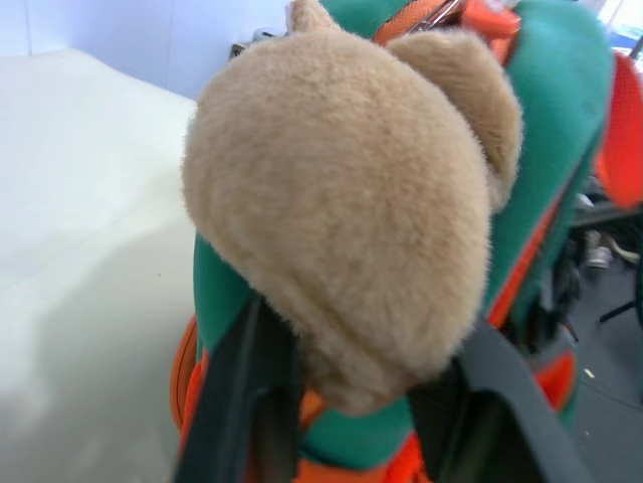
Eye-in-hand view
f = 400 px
[request] Give the 3D distance separating the surface at (349, 246) and the tan plush animal toy seen at (352, 220). (Unit: millimetres)
[reply] 4 millimeters
[request] Camera distance of the surface at (87, 292)? (Unit: millimetres)
[reply] 330 millimeters
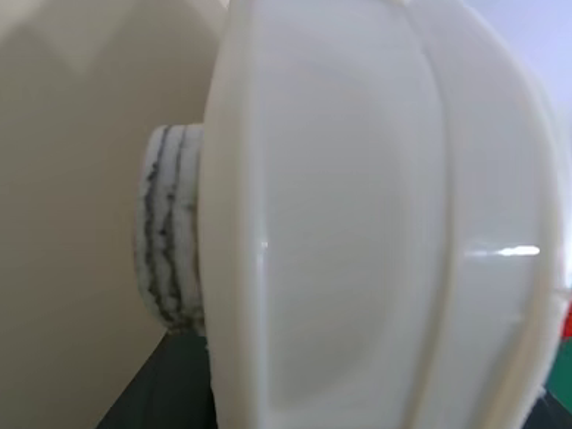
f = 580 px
[request] Give the 3D distance separating the surface at (355, 395) and the surface at (152, 276). (Unit: millimetres)
[reply] 25 millimeters
[request] Camera distance of the surface at (390, 369)? (Unit: millimetres)
[reply] 55 millimeters
